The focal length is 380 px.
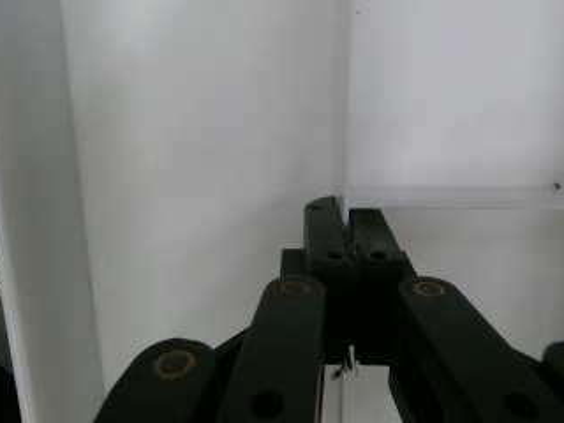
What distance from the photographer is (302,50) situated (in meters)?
0.164

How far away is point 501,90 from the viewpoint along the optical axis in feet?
0.528

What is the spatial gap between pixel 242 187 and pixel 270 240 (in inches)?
1.09

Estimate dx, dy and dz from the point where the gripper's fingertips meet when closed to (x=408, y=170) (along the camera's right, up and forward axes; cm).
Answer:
(4.0, 2.6, 5.6)

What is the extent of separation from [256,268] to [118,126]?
89 mm

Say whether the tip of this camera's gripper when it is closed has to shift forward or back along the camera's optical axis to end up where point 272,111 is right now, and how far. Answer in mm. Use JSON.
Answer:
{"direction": "forward", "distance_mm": 57}

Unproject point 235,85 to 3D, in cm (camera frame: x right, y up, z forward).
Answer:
(-2.0, 5.5, 16.9)

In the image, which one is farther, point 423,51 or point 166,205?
point 166,205

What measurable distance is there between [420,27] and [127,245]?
0.537 feet

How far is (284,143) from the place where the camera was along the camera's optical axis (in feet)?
0.563

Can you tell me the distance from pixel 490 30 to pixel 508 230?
89 mm

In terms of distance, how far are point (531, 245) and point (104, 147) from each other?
0.202m

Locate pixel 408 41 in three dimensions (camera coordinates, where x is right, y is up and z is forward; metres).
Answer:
(0.054, 0.073, 0.160)

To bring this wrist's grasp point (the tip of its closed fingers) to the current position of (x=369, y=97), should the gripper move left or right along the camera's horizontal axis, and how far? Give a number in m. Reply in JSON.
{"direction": "right", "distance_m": 0.021}

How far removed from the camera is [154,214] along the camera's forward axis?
0.181m

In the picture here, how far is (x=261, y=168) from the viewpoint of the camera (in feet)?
0.572

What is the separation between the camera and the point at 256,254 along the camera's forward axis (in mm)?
181

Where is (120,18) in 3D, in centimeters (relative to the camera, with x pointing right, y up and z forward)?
(-6.8, 8.2, 16.7)

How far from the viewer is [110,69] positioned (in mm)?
171

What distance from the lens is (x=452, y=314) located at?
66mm

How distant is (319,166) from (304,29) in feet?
0.193

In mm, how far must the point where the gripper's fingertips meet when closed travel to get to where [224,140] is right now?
84

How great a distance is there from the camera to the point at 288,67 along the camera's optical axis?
0.544 ft

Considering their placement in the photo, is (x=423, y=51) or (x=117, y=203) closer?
(x=423, y=51)
